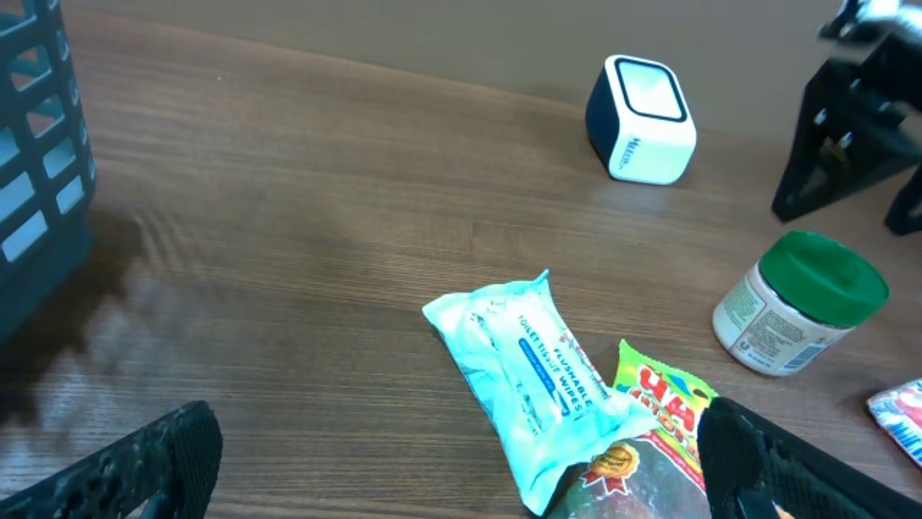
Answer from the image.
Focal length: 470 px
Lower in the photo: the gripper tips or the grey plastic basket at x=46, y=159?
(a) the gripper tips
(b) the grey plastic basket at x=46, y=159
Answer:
(a)
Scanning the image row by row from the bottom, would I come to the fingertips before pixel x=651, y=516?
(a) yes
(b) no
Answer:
(b)
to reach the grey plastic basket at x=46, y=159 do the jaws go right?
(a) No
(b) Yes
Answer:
(a)
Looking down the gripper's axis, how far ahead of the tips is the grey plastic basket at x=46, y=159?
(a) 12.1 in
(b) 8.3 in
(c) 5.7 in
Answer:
(c)
